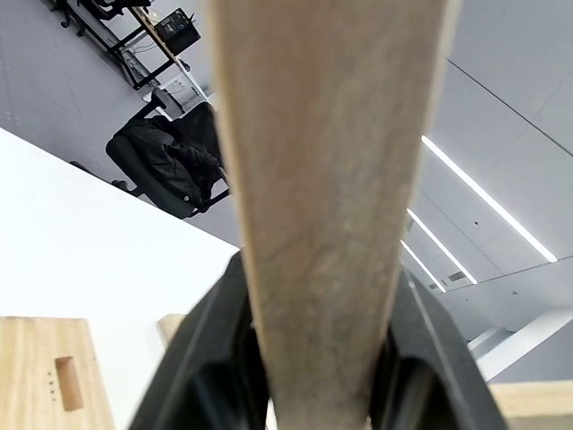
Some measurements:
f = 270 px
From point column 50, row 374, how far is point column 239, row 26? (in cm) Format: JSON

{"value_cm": 26.0}

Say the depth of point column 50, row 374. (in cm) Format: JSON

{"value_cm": 18.9}

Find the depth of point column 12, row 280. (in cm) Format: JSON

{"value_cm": 23.0}

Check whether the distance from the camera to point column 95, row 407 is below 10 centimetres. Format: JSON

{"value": false}

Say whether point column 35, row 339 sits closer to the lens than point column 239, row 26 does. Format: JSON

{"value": false}

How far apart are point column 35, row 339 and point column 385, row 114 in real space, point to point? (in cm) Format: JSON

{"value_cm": 27.3}

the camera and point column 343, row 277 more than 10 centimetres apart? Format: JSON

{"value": false}

